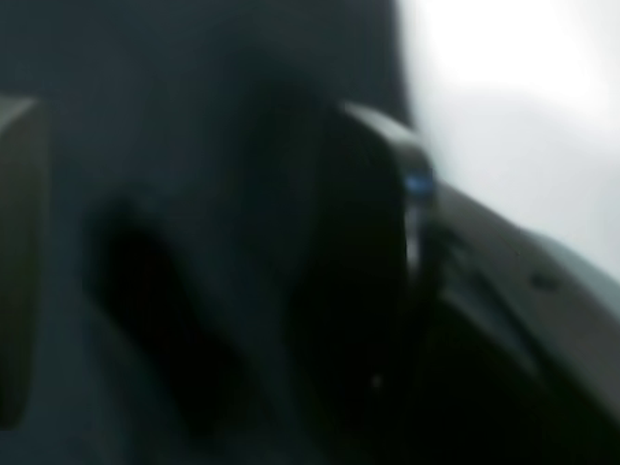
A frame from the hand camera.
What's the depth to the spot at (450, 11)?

7.4 inches

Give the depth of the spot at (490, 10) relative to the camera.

7.3 inches

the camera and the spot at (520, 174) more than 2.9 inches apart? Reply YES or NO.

YES

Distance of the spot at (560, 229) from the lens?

7.2 inches

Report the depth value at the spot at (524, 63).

7.3 inches

